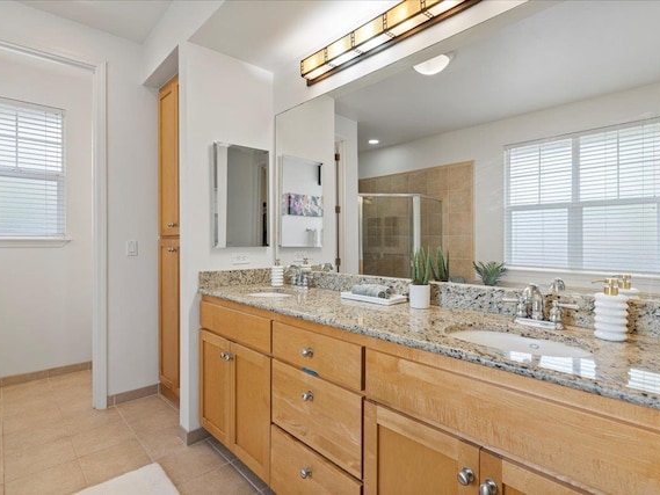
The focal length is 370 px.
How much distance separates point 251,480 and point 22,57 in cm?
343

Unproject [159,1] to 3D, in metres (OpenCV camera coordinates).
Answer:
(-1.04, -1.50, 2.22)

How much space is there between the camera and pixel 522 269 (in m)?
1.39

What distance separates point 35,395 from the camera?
2.66 m

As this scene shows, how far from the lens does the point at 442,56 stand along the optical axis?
5.18 ft

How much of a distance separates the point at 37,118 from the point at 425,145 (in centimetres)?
322

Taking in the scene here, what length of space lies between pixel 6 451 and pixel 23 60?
2817mm

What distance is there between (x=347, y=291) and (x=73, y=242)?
2602 millimetres

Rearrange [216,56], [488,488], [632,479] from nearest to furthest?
[632,479] < [488,488] < [216,56]

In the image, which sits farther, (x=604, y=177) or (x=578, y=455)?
(x=604, y=177)

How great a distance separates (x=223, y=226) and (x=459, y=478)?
1749 millimetres

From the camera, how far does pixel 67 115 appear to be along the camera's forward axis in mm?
3123

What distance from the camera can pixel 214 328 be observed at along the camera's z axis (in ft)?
6.42

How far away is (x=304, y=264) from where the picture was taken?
7.67 feet

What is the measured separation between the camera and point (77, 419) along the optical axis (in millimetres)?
2335

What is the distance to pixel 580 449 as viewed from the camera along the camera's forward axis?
0.74 meters

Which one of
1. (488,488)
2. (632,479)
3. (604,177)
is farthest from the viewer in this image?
(604,177)

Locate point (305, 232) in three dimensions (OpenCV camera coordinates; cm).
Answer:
(-16, -10, 235)

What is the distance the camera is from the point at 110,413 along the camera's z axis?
7.99 ft

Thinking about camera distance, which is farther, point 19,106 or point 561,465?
point 19,106

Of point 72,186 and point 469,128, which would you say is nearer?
point 469,128

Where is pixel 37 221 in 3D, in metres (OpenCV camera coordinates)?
(-2.43, -0.21, 3.00)

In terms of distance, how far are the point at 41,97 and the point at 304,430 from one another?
3419 mm
